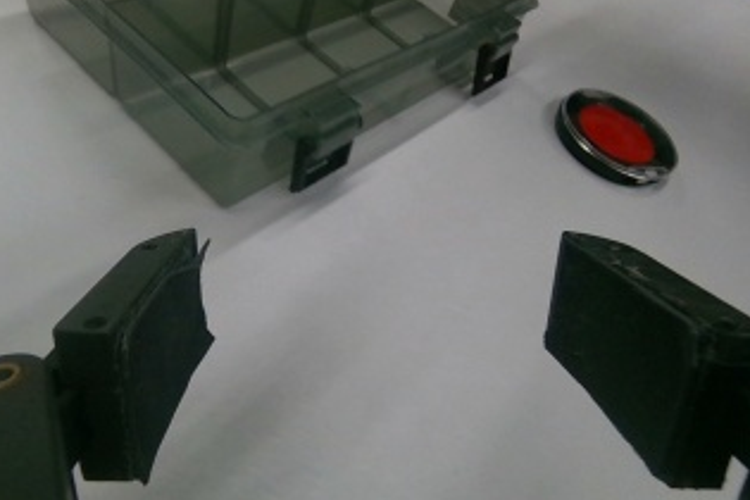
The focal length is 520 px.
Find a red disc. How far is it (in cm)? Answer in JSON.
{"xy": [615, 134], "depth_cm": 25.4}
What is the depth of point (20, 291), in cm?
14.7
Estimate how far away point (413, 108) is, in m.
0.239
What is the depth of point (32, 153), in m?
0.174
